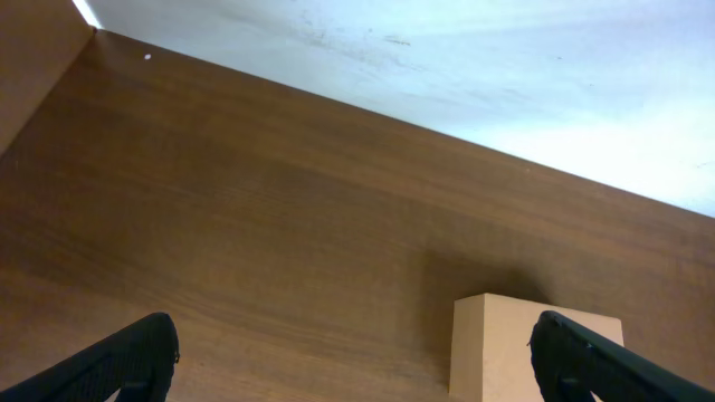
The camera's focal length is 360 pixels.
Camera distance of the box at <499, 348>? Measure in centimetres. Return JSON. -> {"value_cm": 44.9}
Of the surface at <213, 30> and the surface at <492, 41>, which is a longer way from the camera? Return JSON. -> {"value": "surface at <213, 30>"}
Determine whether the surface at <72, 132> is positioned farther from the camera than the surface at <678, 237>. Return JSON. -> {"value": false}
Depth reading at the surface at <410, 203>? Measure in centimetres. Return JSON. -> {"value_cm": 62.0}
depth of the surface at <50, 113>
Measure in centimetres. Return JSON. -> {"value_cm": 58.7}
